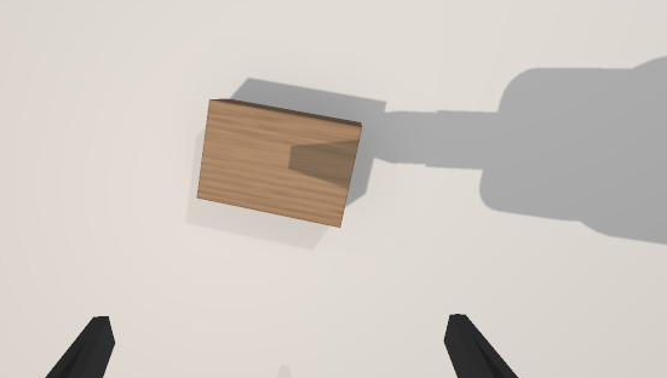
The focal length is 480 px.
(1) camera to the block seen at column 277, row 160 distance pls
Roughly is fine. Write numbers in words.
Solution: two hundred twenty-nine millimetres
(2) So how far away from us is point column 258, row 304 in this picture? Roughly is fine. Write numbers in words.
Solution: two hundred eighty-six millimetres
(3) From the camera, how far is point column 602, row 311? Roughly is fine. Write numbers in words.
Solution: two hundred seventy-nine millimetres
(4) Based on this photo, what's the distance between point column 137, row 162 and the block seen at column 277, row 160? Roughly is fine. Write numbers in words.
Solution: ninety-nine millimetres
